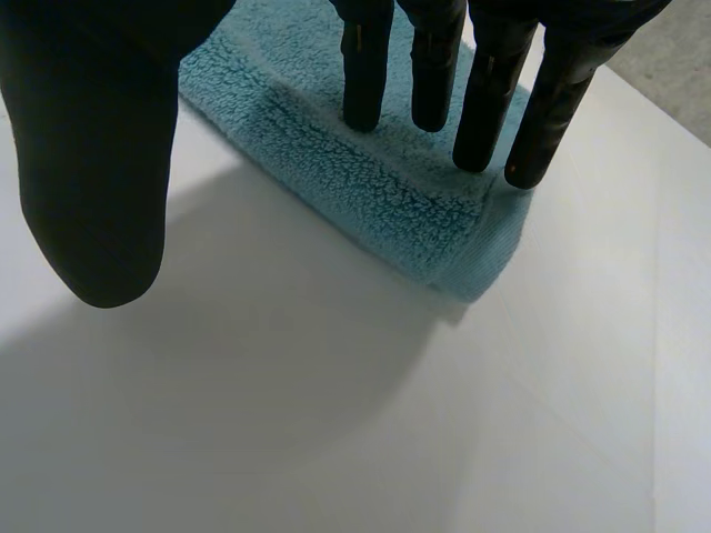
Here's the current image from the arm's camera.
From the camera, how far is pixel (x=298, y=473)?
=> Roughly 11 cm.
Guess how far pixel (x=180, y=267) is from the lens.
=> That's 12 cm.
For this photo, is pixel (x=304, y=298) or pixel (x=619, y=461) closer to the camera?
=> The nearer one is pixel (x=304, y=298).
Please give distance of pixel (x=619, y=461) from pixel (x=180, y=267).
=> Around 16 cm.
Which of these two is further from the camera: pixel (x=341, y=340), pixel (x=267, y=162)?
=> Pixel (x=267, y=162), it's more distant.
